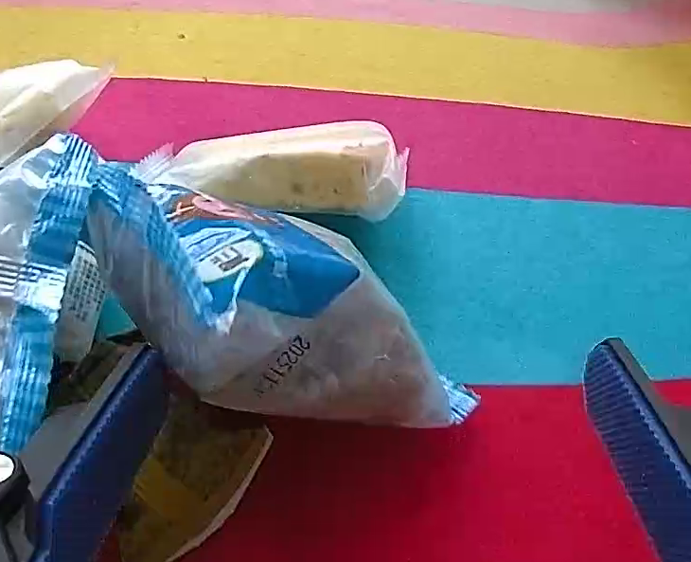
Prompt: between the blue-and-silver packet @ <280, 314> and point <539, 274> which is further from camera
Response: Point <539, 274>.

Prompt: Range to the yellow packet @ <195, 484>?
Response: 5.0 inches.

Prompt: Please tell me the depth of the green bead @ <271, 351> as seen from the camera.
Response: No green bead in view.

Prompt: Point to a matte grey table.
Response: Not found.

Prompt: Point to a long pale bar packet.
Response: <299, 172>

